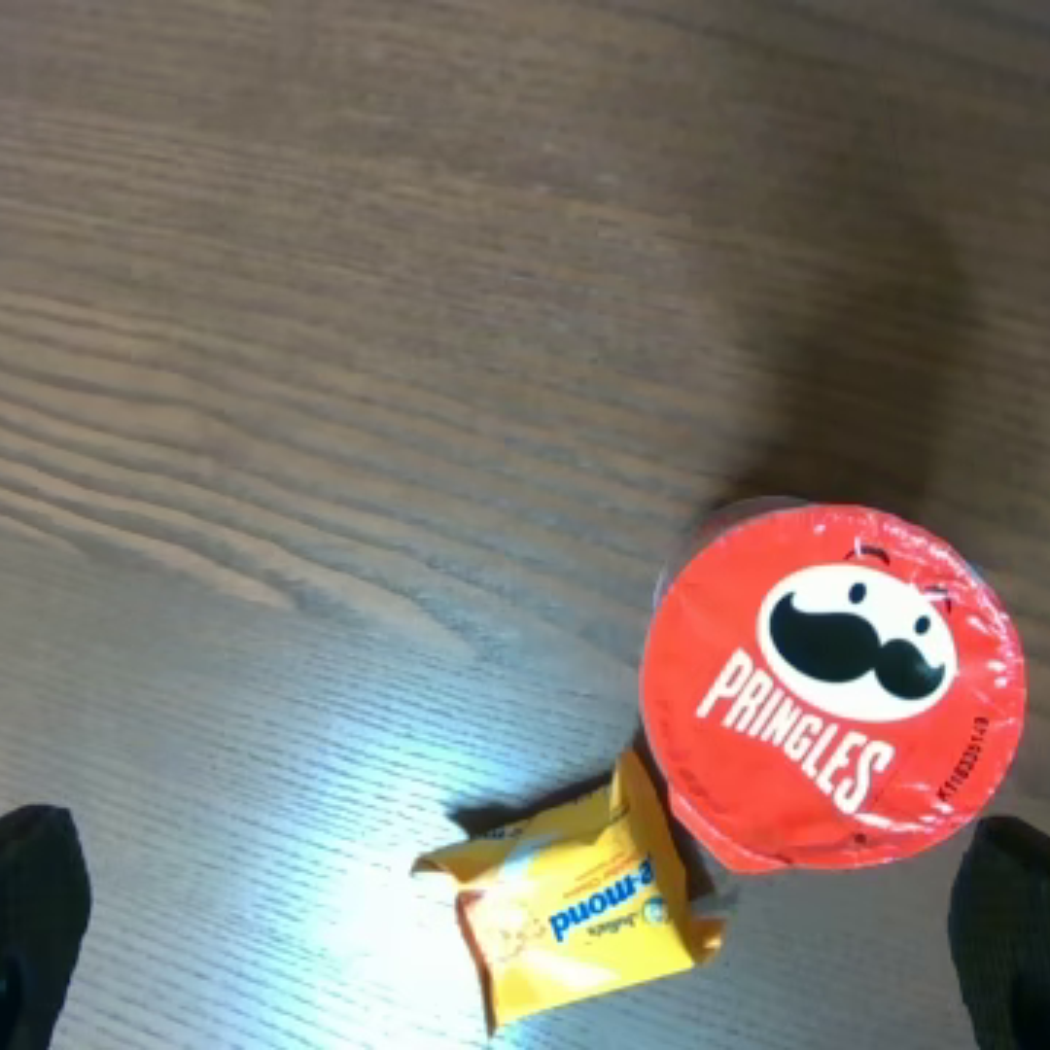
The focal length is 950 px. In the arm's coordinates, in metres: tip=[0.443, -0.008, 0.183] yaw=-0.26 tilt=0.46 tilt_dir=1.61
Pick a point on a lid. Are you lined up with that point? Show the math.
Lid: pixel (832, 666)
Where the gripper would land: (602, 629)
Error right in the image ≈ 0.049 m
Error up in the image ≈ 0.006 m (measured parallel to the ground, though from here the point appears below the landing spot)
Image right, in the arm's axes = (cos(yaw), sin(yaw)) = (cos(-0.26), sin(-0.26)) = (0.966, -0.257)
Image up, in the arm's axes = (-sin(yaw), cos(yaw)) = (0.257, 0.966)
Move = error right · image right + error up · image up = 0.049 · (0.966, -0.257) + 0.006 · (0.257, 0.966) = (0.049, -0.007) m
Goal = tip + move = (0.443, -0.008) + (0.049, -0.007) = (0.492, -0.015) m
Length of the move = √(0.049² + (-0.007)²) = 0.049 m
Lined up (within 0.02 m)? 0.049 ≥ 0.02, so no
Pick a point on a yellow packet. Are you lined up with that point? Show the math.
Yellow packet: pixel (573, 905)
Where the gripper would land: (602, 629)
Error right in the image ≈ -0.006 m
Error up in the image ≈ -0.074 m
Image right, in the arm's axes = (cos(yaw), sin(yaw)) = (cos(-0.26), sin(-0.26)) = (0.966, -0.257)
Image up, in the arm's axes = (-sin(yaw), cos(yaw)) = (0.257, 0.966)
Move = error right · image right + error up · image up = -0.006 · (0.966, -0.257) + (-0.074) · (0.257, 0.966) = (-0.025, -0.070) m
Goal = tip + move = (0.443, -0.008) + (-0.025, -0.070) = (0.418, -0.078) m
Length of the move = √((-0.025)² + (-0.070)²) = 0.074 m
Lined up (within 0.02 m)? 0.074 ≥ 0.02, so no
